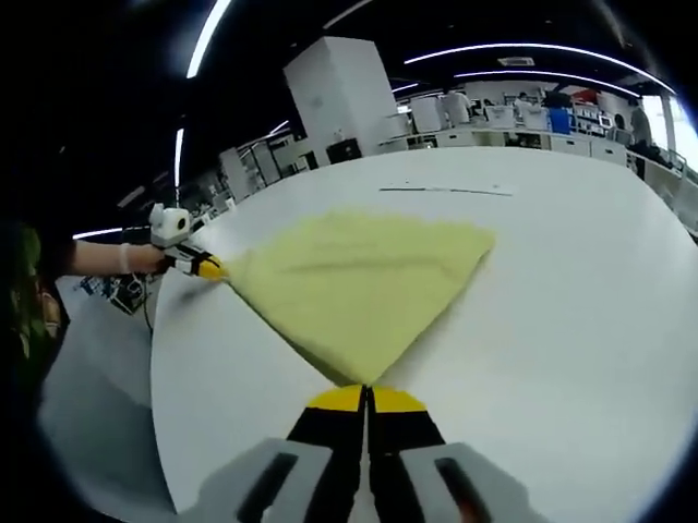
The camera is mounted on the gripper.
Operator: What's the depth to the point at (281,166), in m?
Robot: 5.352 meters
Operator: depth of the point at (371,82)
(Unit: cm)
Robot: 222.6 centimeters
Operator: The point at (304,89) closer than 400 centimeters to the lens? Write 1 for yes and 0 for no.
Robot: 1
